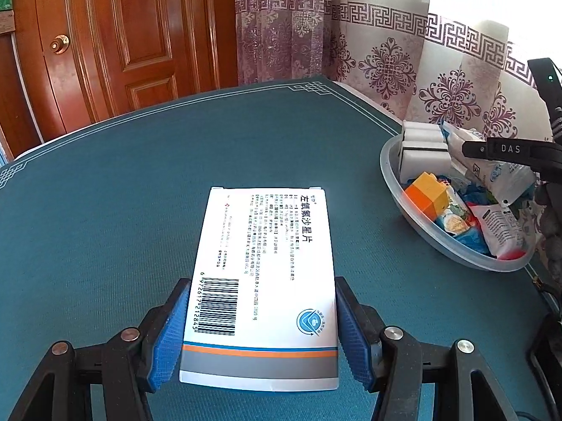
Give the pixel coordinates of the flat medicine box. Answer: <264, 284>
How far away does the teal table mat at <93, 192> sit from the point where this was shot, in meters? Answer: 0.275 m.
